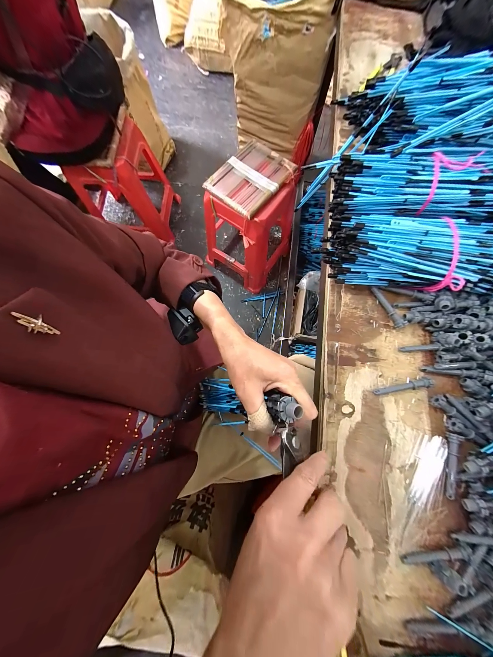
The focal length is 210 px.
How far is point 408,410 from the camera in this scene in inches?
14.34

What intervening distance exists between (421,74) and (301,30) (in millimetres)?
692

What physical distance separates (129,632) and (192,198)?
71.38 inches

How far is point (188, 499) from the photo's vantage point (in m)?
0.58

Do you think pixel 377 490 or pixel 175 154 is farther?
pixel 175 154

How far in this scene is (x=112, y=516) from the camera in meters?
0.18

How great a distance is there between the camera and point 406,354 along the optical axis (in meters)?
0.38

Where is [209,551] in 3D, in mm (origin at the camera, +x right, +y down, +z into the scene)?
(-84, 510, 479)

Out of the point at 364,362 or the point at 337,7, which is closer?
the point at 364,362

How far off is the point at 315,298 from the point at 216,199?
0.61 m

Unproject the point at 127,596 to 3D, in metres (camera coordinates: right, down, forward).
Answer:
(-0.104, 0.234, 0.183)

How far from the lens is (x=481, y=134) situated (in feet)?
1.17

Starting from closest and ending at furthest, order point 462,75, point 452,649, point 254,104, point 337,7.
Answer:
point 452,649, point 462,75, point 337,7, point 254,104

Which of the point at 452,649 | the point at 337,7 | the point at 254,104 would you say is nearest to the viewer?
the point at 452,649

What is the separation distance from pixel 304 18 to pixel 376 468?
4.309 ft

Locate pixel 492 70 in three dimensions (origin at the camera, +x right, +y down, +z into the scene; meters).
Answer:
(0.423, -0.443, 0.360)

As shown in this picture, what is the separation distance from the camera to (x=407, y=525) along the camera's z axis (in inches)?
12.58

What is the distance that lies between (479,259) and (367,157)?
0.840 ft

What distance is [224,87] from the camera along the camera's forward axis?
68.71 inches

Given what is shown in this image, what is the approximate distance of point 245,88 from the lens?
2.943 ft

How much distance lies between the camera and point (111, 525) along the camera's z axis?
17.4 centimetres

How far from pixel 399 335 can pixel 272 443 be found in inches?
12.68

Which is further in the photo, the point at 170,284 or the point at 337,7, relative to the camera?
the point at 337,7
